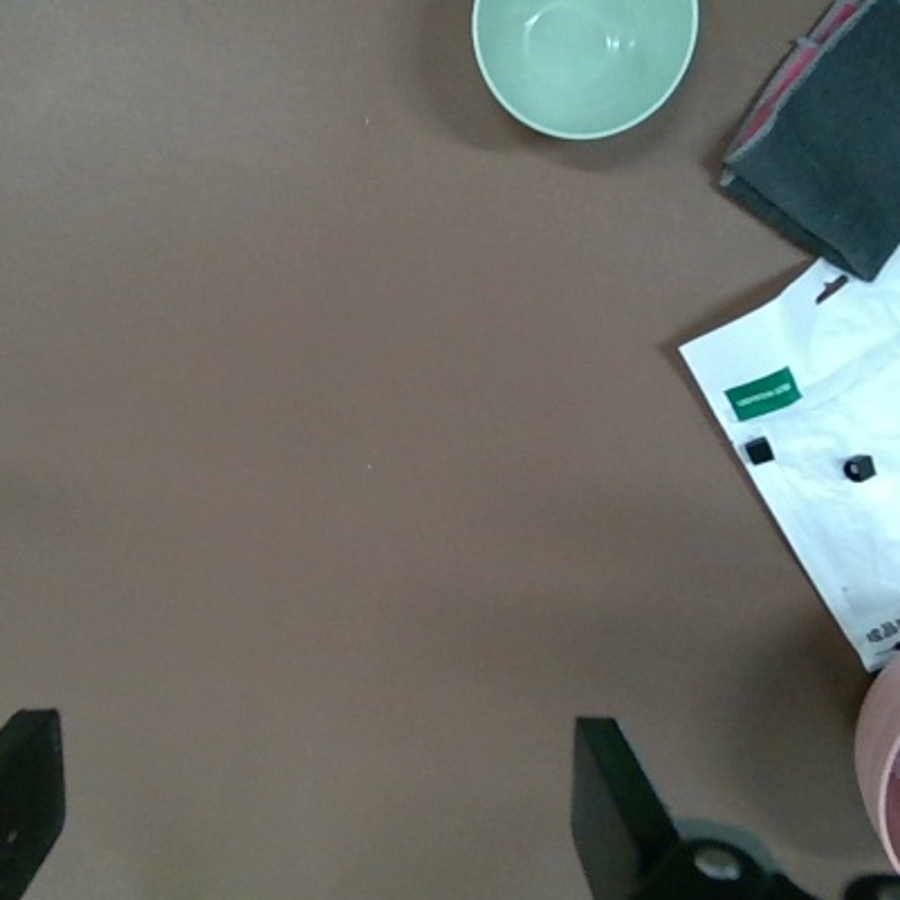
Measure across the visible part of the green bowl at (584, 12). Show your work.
Real span ≈ 12.1 cm
Edge pixels: (472, 19), (696, 19)
Span in the image = 696 - 472 = 224 px
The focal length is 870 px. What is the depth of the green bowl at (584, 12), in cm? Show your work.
Distance from the camera = focal length × real span / span in the image = 870 × 12.1 / 224 = 47.0 cm
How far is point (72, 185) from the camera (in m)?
0.533
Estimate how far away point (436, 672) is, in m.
0.594
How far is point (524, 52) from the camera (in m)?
0.505
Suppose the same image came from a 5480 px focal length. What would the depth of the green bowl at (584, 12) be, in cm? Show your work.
Distance from the camera = focal length × real span / span in the image = 5480 × 12.1 / 224 = 296.0 cm
